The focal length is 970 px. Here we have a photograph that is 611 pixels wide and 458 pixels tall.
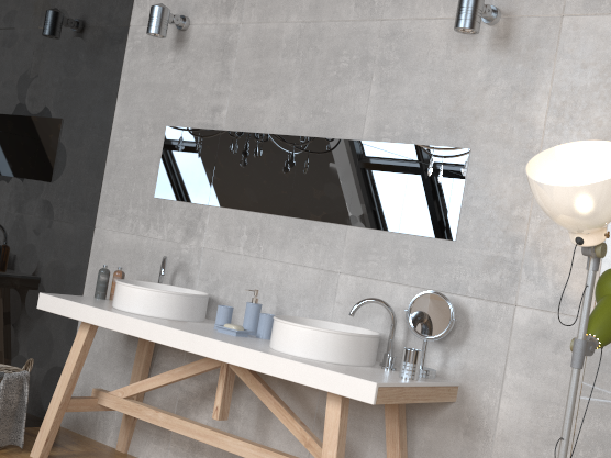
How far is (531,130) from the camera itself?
3.75 m

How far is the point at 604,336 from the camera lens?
8.26ft

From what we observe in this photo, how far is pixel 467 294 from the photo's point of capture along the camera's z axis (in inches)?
151

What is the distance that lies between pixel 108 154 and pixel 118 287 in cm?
114

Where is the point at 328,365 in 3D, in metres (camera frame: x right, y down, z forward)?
(0.09, 0.51, 3.67)

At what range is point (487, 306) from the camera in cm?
378

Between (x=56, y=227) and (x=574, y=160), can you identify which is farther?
(x=56, y=227)

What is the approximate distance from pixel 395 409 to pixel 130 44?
264 centimetres

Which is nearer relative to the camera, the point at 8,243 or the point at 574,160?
the point at 574,160

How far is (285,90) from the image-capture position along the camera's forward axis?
4601 millimetres

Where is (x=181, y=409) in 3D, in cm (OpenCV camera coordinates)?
(-60, 88, 478)

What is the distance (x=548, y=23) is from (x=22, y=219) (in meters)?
2.82

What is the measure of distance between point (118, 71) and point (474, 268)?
8.23 feet

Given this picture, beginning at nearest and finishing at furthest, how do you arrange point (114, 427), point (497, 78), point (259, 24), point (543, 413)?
point (543, 413) → point (497, 78) → point (259, 24) → point (114, 427)

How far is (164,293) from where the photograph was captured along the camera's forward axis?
4386 mm

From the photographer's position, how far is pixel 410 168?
4085 millimetres

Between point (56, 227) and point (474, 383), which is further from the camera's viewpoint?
point (56, 227)

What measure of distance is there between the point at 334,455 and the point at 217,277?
1.42 m

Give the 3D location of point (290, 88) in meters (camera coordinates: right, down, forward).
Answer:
(-0.07, -0.66, 4.58)

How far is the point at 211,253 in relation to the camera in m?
4.79

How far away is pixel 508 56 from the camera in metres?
3.86

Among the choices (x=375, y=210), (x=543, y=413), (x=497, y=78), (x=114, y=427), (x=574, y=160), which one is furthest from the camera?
(x=114, y=427)

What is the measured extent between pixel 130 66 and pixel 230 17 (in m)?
0.76
